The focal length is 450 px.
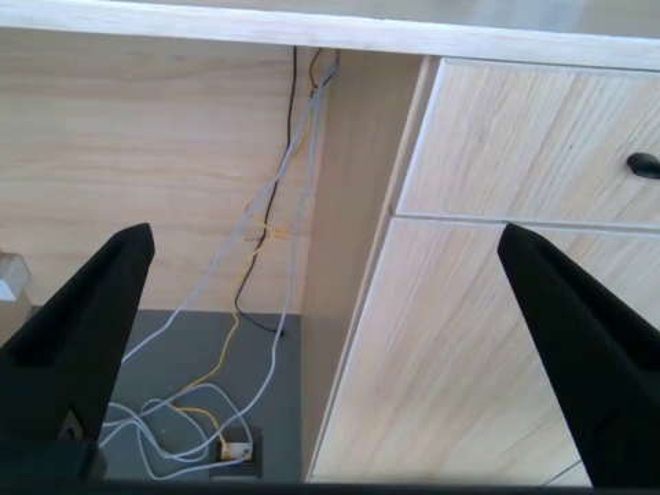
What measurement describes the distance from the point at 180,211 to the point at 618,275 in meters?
0.811

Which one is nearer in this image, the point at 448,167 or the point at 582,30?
the point at 582,30

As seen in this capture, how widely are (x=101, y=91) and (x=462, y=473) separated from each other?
37.34 inches

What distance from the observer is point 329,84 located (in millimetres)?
759

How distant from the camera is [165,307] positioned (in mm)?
1224

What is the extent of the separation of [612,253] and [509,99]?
8.38 inches

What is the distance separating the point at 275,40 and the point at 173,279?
3.220 feet

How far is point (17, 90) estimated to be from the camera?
0.763m

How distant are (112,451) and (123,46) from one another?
0.859 meters

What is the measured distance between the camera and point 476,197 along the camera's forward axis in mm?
359

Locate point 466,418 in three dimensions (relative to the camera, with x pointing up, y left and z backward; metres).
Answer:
(-0.249, -0.197, -0.661)

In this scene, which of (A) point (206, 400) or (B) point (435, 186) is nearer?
(B) point (435, 186)

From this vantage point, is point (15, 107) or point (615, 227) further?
point (15, 107)

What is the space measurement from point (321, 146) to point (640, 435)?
81.5cm

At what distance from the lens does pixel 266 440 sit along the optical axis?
103.3cm

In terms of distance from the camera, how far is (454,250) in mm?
408

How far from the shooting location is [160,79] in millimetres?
769

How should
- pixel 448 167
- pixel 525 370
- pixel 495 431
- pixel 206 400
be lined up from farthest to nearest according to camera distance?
pixel 206 400 > pixel 495 431 > pixel 525 370 > pixel 448 167

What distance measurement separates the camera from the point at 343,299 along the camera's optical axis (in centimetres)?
55.0

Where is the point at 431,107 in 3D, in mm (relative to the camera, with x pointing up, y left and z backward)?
(89, -64, -296)

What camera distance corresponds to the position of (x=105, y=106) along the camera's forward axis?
2.621ft

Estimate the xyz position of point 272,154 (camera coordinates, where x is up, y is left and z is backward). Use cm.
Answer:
(18.0, 11.2, -88.6)

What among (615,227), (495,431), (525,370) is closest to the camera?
(615,227)
